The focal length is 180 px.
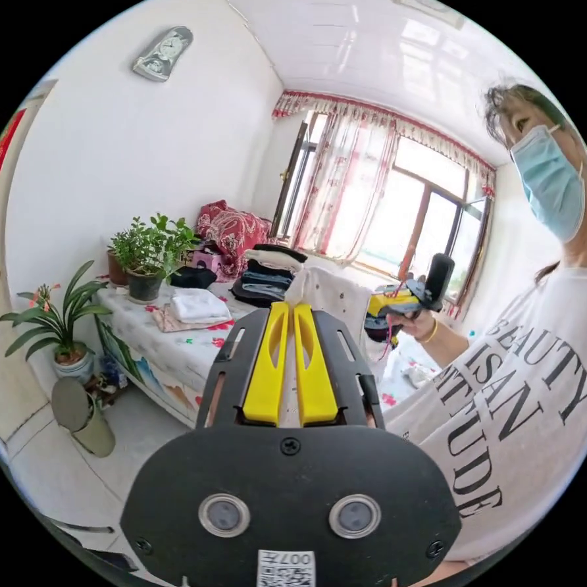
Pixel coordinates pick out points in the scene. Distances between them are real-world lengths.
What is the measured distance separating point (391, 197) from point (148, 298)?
279.0 cm

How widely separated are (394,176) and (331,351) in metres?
2.860

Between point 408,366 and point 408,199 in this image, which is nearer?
point 408,366

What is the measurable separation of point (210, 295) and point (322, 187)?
1962 mm

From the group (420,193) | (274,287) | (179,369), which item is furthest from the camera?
(420,193)

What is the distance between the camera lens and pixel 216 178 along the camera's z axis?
1584mm

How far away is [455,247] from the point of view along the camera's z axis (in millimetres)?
1997

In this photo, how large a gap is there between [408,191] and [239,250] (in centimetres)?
231.6

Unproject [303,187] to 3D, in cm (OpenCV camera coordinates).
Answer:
(13.3, -149.9, 239.0)

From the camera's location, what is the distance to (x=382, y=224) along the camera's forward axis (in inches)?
88.31

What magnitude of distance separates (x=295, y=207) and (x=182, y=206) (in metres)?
1.543

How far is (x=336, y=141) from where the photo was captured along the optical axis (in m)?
1.914

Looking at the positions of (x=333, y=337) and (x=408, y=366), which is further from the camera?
(x=408, y=366)

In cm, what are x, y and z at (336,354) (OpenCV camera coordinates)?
(2.0, 2.8, 8.3)

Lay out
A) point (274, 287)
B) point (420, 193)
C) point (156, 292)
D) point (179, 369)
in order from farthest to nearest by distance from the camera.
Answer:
point (420, 193)
point (274, 287)
point (156, 292)
point (179, 369)

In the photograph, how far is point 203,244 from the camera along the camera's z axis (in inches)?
58.00

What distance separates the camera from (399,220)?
2175 millimetres

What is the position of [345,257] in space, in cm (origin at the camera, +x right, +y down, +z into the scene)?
(66.4, -46.1, 229.3)

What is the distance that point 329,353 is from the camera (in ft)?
0.273

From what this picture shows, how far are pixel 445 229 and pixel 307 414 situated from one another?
3.082 metres

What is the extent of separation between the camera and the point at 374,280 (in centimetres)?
230.3

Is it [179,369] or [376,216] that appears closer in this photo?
[179,369]

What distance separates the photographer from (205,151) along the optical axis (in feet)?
4.239
